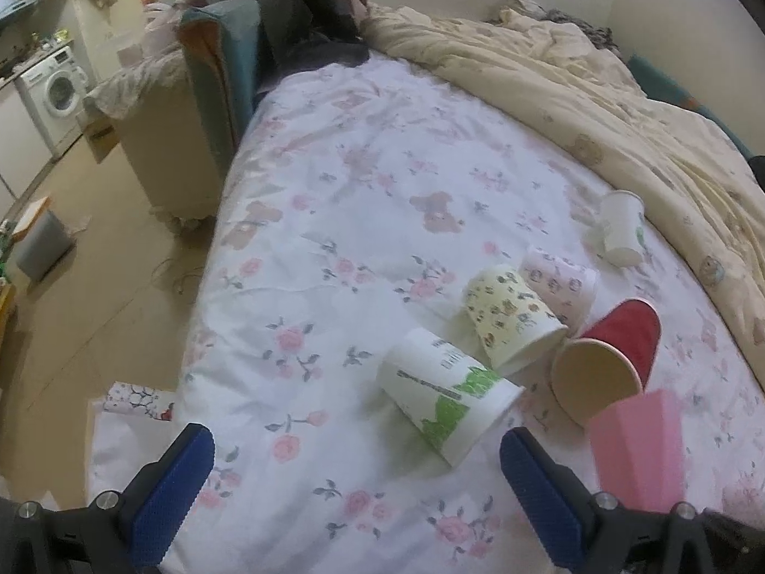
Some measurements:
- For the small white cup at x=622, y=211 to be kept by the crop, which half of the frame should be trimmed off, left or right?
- left
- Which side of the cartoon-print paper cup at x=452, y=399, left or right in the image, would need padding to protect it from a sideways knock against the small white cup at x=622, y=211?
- right
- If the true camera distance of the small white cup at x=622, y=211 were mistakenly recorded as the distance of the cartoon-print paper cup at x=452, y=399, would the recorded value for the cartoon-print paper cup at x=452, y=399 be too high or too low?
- too high
